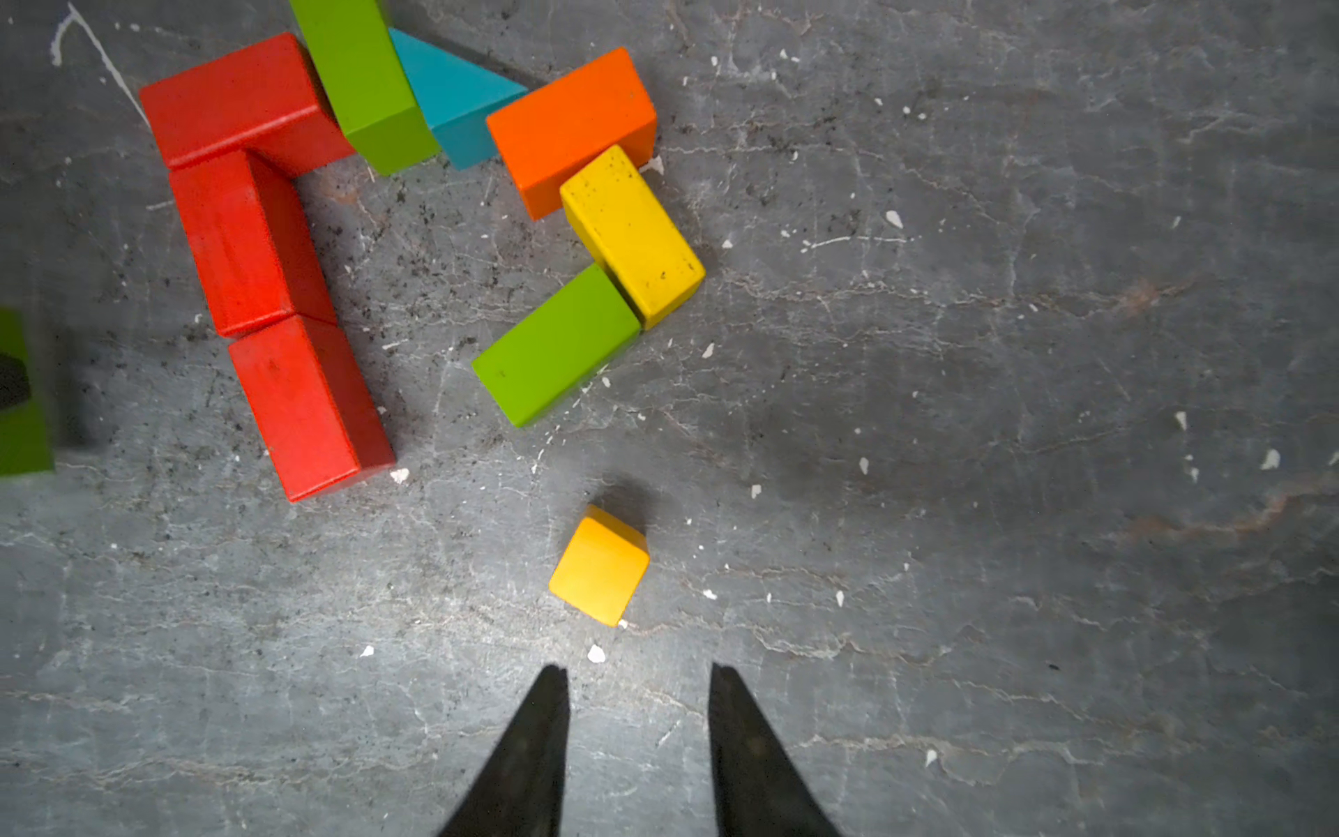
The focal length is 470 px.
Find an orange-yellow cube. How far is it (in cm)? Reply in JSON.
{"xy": [607, 559], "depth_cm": 17.6}
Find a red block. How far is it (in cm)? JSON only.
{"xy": [300, 376], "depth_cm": 17.3}
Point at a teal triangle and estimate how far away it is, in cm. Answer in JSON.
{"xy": [457, 91], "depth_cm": 17.5}
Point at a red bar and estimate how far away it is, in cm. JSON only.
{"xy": [239, 204], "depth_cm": 17.2}
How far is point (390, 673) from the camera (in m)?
0.202
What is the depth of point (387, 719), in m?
0.202
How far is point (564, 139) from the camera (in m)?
0.177
